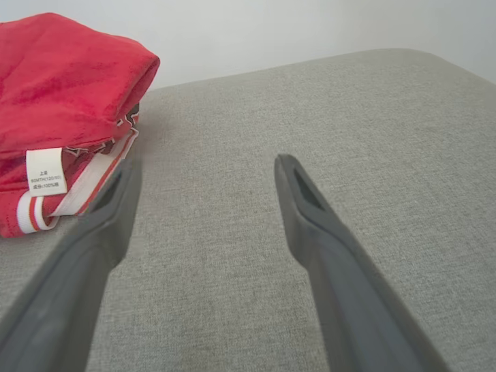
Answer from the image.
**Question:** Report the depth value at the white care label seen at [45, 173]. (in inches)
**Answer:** 9.0in.

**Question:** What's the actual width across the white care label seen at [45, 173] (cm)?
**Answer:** 2.6cm.

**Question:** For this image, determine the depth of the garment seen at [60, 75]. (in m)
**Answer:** 0.249m.

